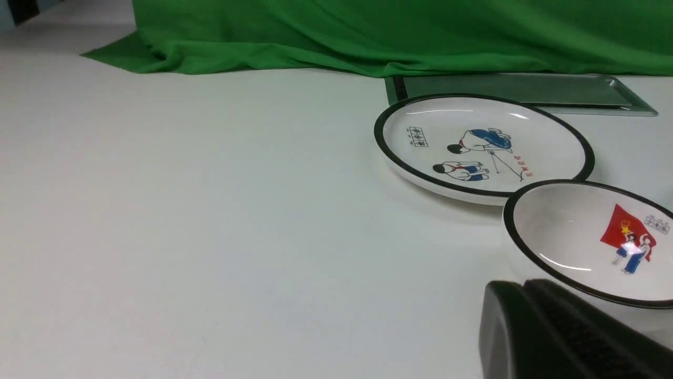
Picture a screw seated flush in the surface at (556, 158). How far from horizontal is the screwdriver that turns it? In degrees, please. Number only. 68
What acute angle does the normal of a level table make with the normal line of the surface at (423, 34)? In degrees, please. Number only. 89
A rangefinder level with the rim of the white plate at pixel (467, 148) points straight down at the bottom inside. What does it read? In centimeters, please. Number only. 2
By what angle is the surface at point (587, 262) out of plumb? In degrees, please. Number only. 71
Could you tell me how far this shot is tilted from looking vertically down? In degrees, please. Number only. 55
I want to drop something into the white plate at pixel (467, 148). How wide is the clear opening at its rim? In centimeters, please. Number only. 18
